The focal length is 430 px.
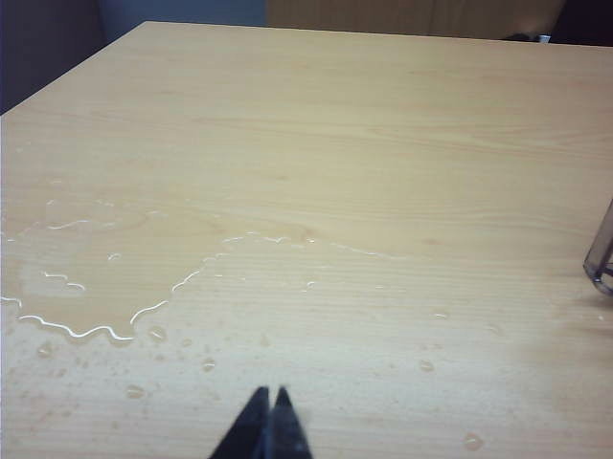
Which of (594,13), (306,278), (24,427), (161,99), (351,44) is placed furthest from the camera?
(594,13)

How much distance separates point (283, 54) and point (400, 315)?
0.530 metres

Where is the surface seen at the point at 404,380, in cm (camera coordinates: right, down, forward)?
(4.8, 8.0, 23.3)

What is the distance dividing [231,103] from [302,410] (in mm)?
396

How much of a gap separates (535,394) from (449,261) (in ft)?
0.342

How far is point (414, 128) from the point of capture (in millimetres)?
482

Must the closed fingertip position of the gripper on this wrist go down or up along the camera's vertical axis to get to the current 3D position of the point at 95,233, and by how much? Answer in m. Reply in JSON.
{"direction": "up", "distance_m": 0.036}

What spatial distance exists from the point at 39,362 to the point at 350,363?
167mm

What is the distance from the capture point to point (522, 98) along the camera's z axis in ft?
1.856

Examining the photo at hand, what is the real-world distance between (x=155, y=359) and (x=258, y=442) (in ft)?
0.580

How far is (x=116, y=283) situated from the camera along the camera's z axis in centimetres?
28.1

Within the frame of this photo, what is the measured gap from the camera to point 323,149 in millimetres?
435

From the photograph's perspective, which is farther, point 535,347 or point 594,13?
point 594,13

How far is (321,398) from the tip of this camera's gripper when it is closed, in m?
0.138

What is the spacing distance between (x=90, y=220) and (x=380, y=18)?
127.4 centimetres

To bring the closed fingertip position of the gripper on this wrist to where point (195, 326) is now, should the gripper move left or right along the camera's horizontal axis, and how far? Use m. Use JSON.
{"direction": "left", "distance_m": 0.061}

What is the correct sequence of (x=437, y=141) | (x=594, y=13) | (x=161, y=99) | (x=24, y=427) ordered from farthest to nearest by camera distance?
(x=594, y=13)
(x=161, y=99)
(x=437, y=141)
(x=24, y=427)

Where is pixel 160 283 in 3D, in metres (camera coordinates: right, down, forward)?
(-0.100, 0.034, 0.282)

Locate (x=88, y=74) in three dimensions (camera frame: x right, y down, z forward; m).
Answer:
(-0.298, -0.207, 0.577)

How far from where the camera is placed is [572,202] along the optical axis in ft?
1.232

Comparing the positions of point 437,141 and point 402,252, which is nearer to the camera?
point 402,252

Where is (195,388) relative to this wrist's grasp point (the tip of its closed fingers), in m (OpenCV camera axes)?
(-0.052, 0.044, 0.130)

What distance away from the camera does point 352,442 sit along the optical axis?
206 millimetres

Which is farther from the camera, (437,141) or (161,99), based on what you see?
(161,99)

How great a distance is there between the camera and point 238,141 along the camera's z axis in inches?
17.47

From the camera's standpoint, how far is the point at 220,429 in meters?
0.208

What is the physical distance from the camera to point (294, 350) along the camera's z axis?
0.804ft
